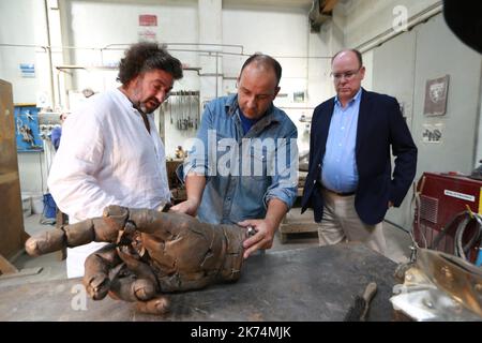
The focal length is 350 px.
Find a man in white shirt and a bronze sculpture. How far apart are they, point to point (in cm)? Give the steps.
Man in white shirt: at (115, 146), depth: about 126.4 cm
Bronze sculpture: at (148, 253), depth: about 99.3 cm
Difference in the image plane: about 37.4 cm
Depth difference = 126.4 - 99.3 = 27.1 cm
Straight-line distance = sqrt(difference in the image plane^2 + depth difference^2) = sqrt(37.4^2 + 27.1^2) = 46.2 cm
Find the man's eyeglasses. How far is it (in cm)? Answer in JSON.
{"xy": [344, 75], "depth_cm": 177.5}
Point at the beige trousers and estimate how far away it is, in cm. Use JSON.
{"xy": [347, 224], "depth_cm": 183.7}
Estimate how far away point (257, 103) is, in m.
1.345
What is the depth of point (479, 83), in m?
2.318
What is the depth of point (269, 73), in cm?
128.4
